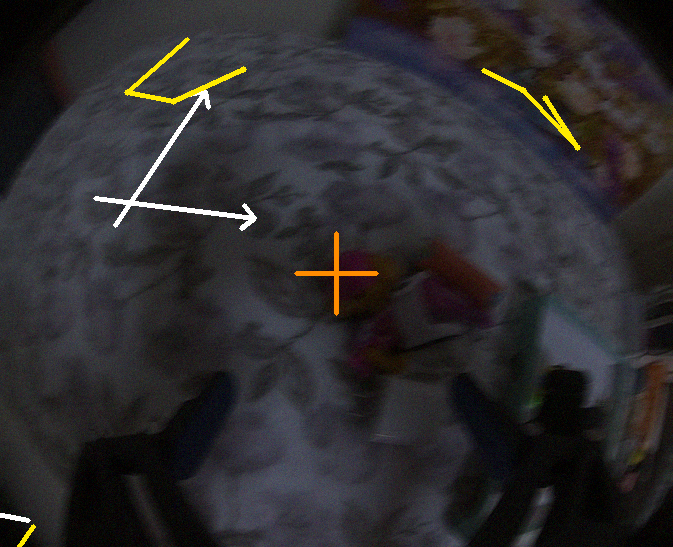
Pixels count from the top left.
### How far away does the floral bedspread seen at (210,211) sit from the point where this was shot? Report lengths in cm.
16.8

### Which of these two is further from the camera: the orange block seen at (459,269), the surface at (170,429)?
orange block seen at (459,269)

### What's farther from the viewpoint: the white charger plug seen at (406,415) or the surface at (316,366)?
surface at (316,366)

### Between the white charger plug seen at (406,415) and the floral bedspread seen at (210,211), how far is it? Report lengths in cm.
19.2

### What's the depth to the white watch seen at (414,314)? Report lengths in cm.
13.7

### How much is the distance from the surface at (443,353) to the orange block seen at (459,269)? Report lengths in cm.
6.2

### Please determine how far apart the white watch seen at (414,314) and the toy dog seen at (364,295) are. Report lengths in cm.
3.0

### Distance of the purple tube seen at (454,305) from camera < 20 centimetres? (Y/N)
Y

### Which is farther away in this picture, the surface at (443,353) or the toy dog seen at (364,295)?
surface at (443,353)

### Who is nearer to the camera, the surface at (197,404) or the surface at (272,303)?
surface at (197,404)

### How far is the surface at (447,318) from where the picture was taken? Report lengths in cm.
14.9

